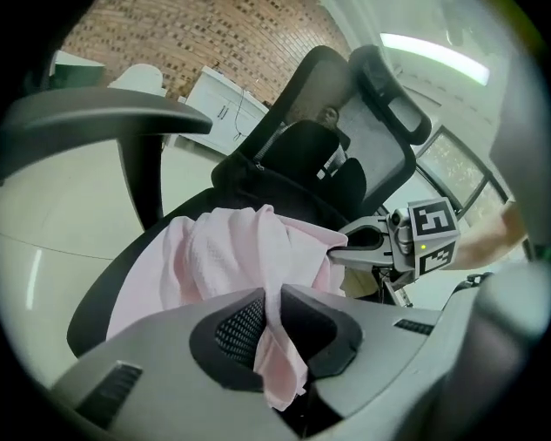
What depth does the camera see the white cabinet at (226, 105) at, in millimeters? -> 896
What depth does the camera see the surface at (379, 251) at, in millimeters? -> 152
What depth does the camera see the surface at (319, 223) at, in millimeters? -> 319
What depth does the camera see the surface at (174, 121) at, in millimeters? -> 97
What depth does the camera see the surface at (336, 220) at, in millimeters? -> 324
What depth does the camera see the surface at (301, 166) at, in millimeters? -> 299
